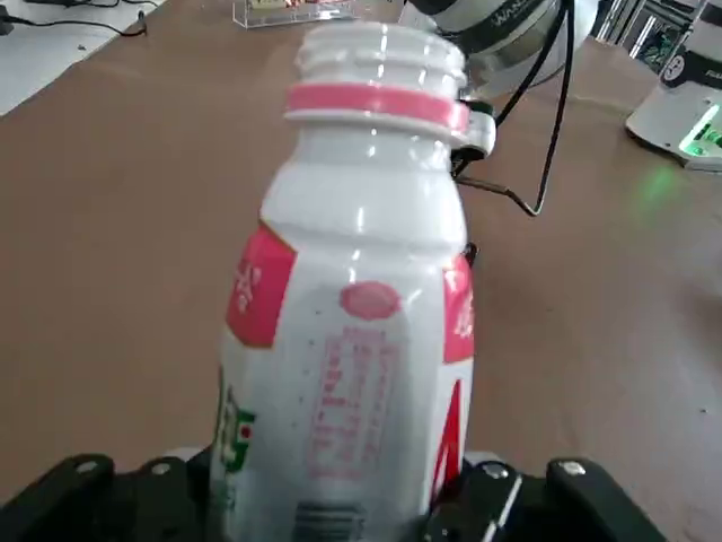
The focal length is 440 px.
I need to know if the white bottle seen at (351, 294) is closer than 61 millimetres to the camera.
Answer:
No.
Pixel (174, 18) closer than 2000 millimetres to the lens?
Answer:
Yes.
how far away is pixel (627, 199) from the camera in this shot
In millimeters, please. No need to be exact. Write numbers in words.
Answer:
Six hundred seventeen millimetres.
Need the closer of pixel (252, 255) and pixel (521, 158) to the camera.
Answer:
Pixel (252, 255).
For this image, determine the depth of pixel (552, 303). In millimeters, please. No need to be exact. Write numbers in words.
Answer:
Four hundred thirty-nine millimetres.
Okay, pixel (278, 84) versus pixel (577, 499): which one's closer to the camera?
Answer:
Pixel (577, 499).
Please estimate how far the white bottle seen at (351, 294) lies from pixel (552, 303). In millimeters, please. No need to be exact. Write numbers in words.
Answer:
Four hundred three millimetres.
